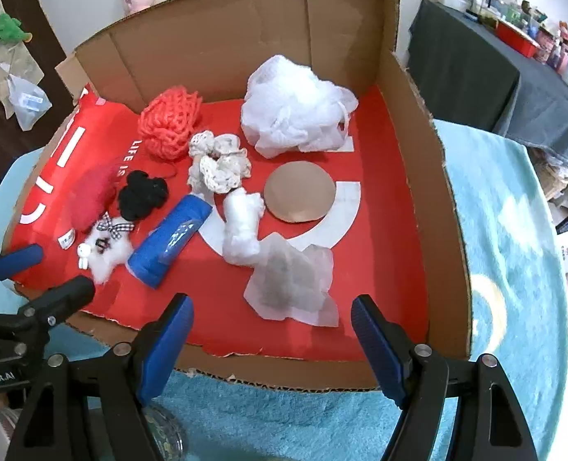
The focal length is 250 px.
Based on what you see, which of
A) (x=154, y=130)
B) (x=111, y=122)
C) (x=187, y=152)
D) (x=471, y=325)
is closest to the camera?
(x=471, y=325)

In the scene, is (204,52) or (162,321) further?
(204,52)

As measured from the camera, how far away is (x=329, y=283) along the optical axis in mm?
143

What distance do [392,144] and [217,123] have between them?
17.5cm

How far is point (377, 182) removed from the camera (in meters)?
0.189

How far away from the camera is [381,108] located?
8.09 inches

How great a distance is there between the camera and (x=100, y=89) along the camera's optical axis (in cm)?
23.0

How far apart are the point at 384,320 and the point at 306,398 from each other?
84 millimetres

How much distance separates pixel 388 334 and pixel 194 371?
91 millimetres

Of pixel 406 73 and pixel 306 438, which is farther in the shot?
pixel 406 73

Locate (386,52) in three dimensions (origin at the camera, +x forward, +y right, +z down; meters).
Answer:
(0.173, 0.094, -0.159)

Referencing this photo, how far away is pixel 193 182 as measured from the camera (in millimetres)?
185

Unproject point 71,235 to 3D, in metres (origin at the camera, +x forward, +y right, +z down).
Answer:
(0.192, -0.216, 0.004)

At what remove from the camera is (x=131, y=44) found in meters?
0.183

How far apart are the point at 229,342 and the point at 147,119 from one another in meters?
0.200

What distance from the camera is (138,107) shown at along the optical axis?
267mm

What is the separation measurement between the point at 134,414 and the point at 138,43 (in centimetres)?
31.0

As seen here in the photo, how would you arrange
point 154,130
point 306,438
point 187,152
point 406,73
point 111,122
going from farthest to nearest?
1. point 111,122
2. point 187,152
3. point 154,130
4. point 406,73
5. point 306,438

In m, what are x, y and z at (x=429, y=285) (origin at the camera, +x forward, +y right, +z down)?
(0.120, 0.079, 0.029)

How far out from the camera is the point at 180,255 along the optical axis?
0.583 ft

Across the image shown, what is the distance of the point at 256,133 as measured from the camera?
0.624 feet

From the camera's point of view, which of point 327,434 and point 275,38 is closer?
point 327,434

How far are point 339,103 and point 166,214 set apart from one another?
0.164m
